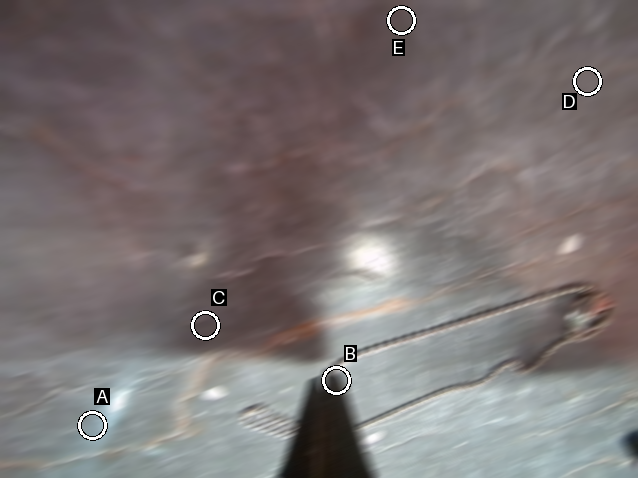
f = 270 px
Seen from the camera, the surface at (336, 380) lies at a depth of 0.09 metres.
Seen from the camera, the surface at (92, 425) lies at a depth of 0.11 metres.
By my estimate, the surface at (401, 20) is 0.06 metres from the camera.
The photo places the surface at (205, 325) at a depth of 0.09 metres.
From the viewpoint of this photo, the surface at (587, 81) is 0.07 metres away.
